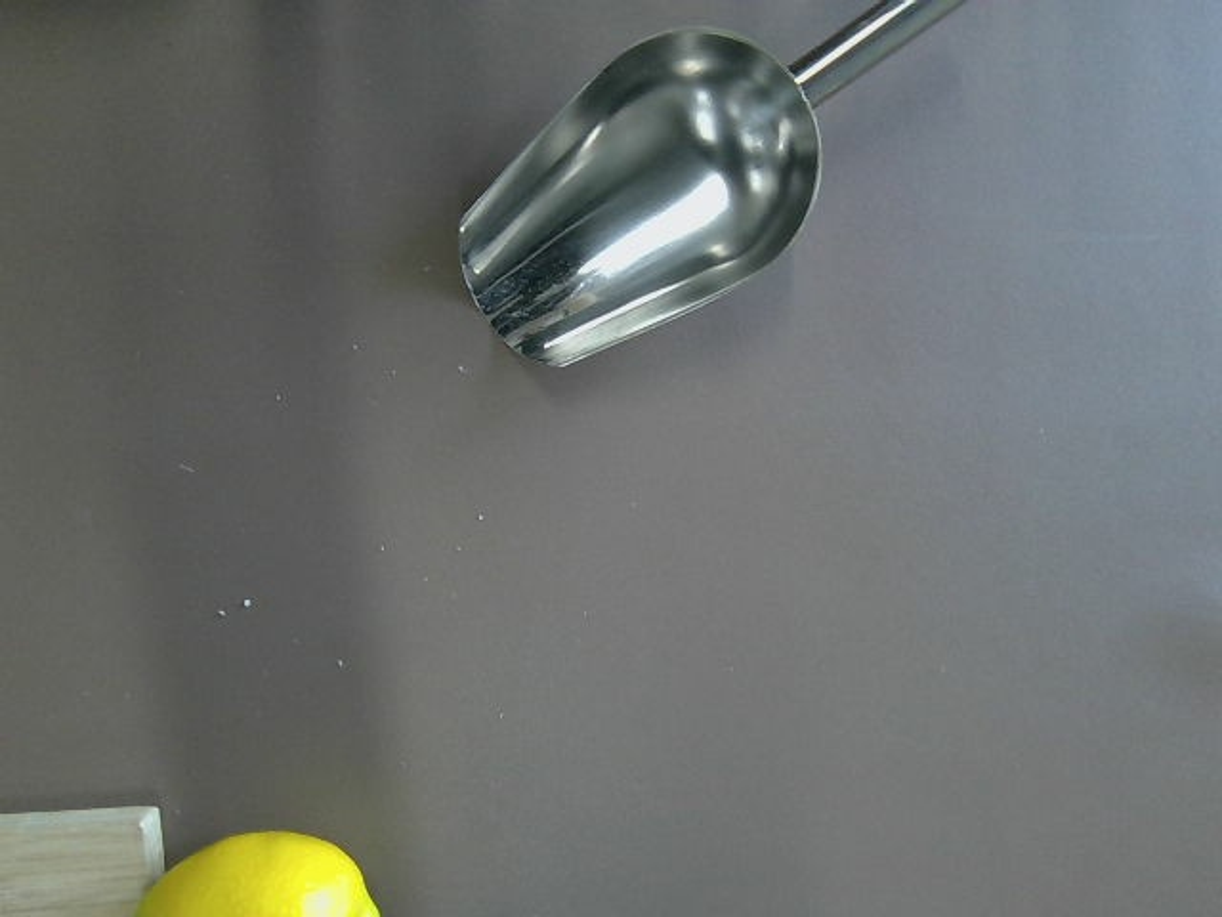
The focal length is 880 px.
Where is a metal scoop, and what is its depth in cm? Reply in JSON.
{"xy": [650, 191], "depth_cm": 34.3}
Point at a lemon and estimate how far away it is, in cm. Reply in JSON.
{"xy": [258, 877], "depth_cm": 33.6}
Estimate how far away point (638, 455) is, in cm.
37.7
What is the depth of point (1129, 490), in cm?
39.9
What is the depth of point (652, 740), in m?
0.39
